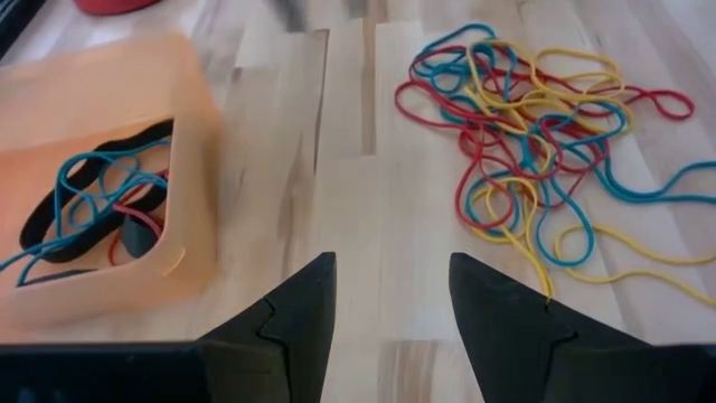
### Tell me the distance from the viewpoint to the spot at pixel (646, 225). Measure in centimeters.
I'd say 21.4 cm.

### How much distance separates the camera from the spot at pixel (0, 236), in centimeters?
Its depth is about 26.5 cm.

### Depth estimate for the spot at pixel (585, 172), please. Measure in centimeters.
About 23.3 cm.

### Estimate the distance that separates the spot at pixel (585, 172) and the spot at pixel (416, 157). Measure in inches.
Approximately 4.3 in.

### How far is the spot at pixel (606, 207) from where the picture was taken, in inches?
8.7 in, roughly.

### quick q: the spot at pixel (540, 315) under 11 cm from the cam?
yes

